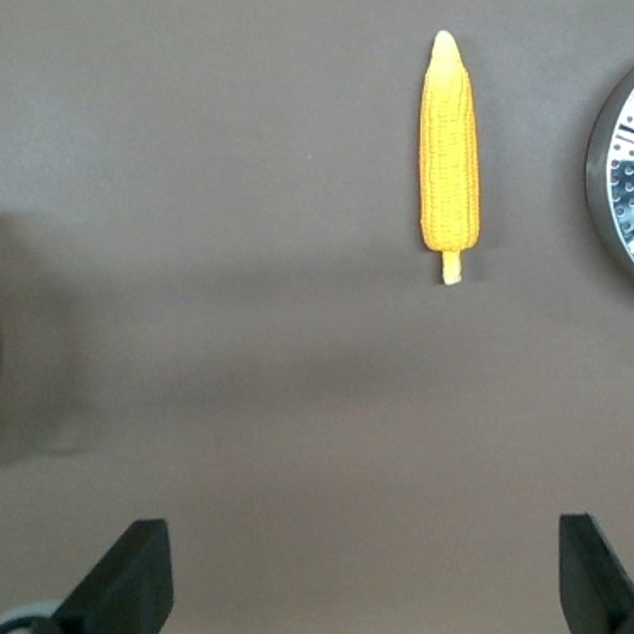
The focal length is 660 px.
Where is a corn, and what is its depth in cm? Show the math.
Pixel: (450, 164)
Edge pixels: (448, 33), (448, 284)
Apparent size = 284 - 33 = 251 px
Physical size ≈ 20.7 cm
Depth = focal length · physical size / apparent size = 660 · 20.7 / 251 = 54.4 cm
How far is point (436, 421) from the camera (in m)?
0.619
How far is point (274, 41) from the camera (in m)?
0.570
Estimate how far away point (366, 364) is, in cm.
61.4
